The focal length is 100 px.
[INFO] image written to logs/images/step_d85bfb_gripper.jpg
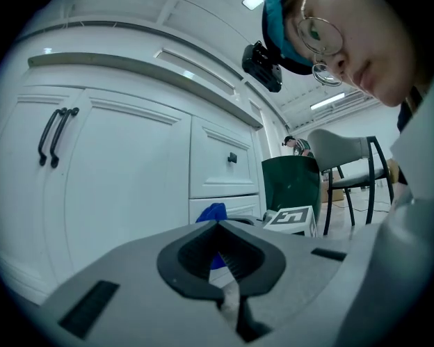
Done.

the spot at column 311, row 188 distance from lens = 27.6 inches
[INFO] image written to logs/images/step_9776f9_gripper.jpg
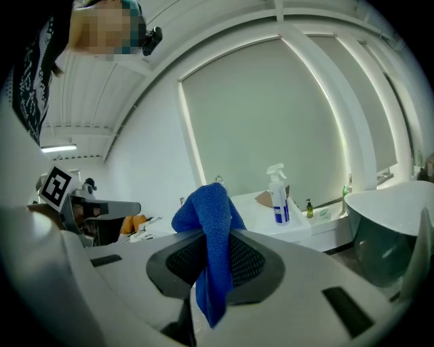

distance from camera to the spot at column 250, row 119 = 35.4 inches
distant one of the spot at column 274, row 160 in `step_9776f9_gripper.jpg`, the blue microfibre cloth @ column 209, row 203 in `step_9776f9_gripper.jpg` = the spot at column 274, row 160 in `step_9776f9_gripper.jpg`
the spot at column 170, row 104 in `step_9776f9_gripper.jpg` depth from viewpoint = 42.9 inches
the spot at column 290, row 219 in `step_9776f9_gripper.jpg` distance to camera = 13.9 inches
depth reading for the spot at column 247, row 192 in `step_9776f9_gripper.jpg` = 39.7 inches
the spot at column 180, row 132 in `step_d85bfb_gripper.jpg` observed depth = 9.4 inches
